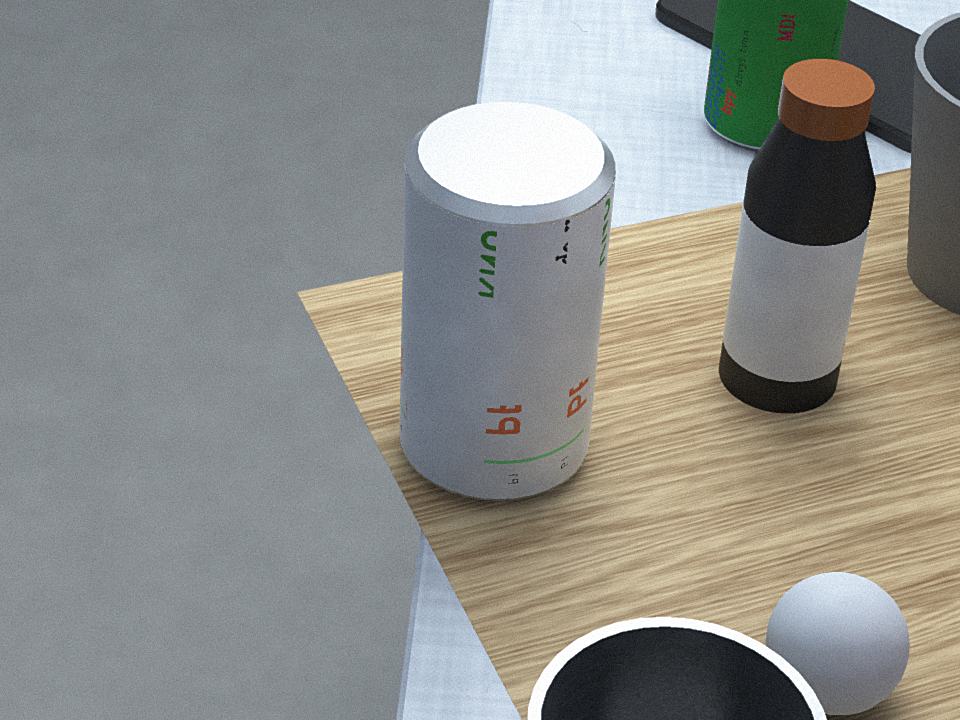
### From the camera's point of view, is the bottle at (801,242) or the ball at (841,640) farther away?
the bottle

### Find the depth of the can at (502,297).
approx. 62.0 cm

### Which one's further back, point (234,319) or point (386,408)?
point (234,319)

